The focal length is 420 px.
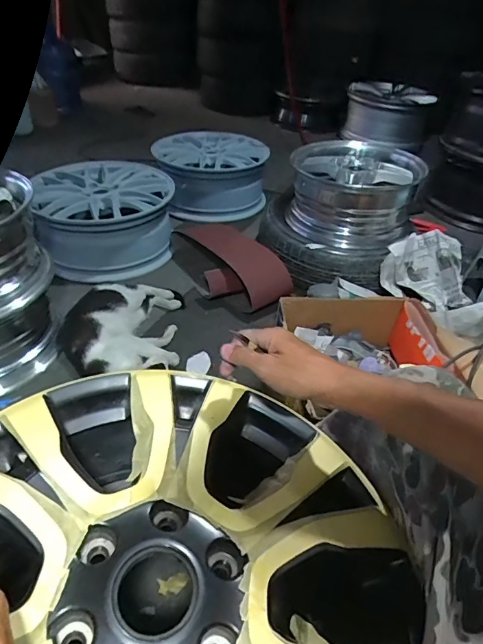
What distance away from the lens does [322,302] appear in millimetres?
1051

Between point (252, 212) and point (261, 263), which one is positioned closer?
point (261, 263)

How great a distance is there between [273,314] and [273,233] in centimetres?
29.0

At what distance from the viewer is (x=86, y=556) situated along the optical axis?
0.41m

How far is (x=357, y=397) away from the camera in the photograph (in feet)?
1.29

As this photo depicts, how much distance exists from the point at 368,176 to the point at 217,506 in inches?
44.39

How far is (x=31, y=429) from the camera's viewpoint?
435 millimetres

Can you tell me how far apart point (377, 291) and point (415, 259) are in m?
0.16

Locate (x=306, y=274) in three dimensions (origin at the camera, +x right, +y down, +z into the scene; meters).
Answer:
(0.199, -0.144, 1.299)

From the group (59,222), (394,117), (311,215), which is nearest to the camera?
(59,222)

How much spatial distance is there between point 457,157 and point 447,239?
0.65 metres

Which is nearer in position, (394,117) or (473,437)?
(473,437)

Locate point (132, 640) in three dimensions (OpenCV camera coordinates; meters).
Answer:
(-0.087, 0.254, 0.336)

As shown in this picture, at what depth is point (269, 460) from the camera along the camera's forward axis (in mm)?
531

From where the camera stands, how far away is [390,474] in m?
0.46

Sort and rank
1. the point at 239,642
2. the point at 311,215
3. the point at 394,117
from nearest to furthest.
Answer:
1. the point at 239,642
2. the point at 311,215
3. the point at 394,117

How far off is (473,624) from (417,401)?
194 millimetres

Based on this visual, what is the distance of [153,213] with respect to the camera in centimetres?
133.1

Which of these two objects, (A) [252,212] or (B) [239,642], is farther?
(A) [252,212]

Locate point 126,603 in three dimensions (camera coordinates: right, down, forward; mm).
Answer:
(-182, 447, 671)

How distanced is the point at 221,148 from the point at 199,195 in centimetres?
26.5

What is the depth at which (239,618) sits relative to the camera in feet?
1.21

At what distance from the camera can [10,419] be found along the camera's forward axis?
442 mm
